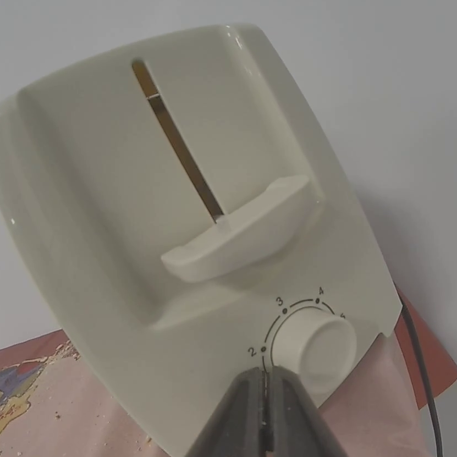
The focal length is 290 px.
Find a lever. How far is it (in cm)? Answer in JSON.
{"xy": [241, 226], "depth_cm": 7.8}
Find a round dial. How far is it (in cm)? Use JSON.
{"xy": [314, 347], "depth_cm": 8.9}
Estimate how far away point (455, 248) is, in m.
0.273
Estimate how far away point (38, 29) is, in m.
0.254
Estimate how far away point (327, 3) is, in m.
0.211
